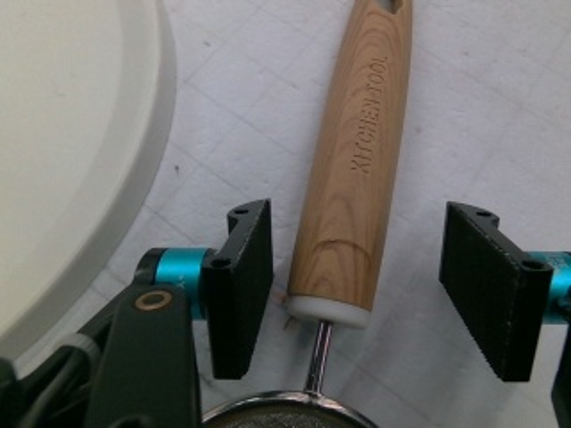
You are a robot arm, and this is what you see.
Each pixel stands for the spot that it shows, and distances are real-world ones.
Point (416,361) and point (395,97): distance? 0.074 metres
Quick one: depth of point (395,97)? 0.109 metres
Which of point (43,52) or point (384,152) is the shorter distance from the camera? point (384,152)
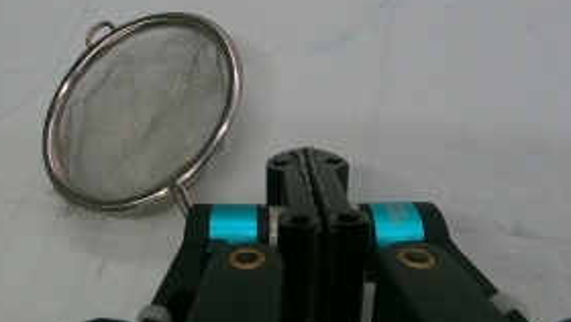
Point (490,7) and point (23,231): distance? 0.159 metres
Quick one: depth of point (559,137)? 0.105 metres
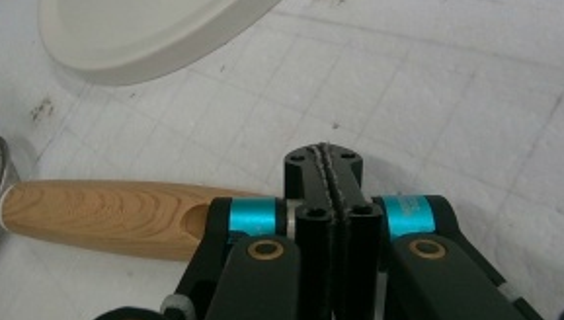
Point (254,84) and point (0,14): distance? 0.263 metres
Quick one: depth of point (100,141)? 0.176 metres
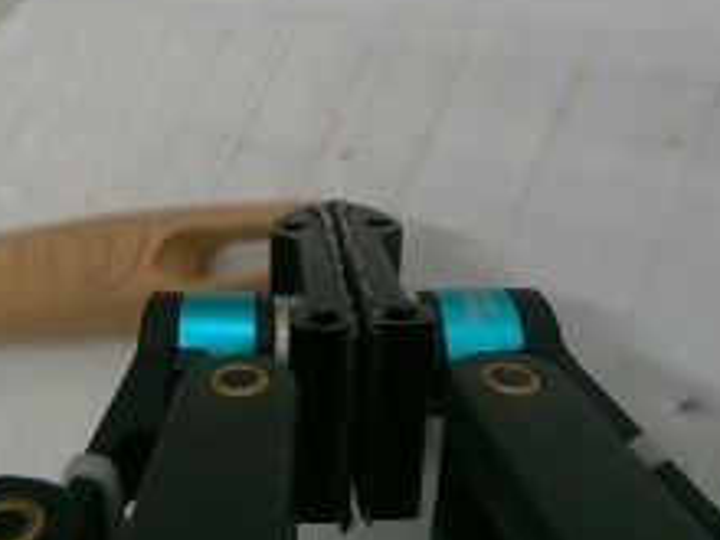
Point (410,489) and point (502,162): distance? 0.056 metres
Quick one: depth of point (410,489)? 0.075 metres
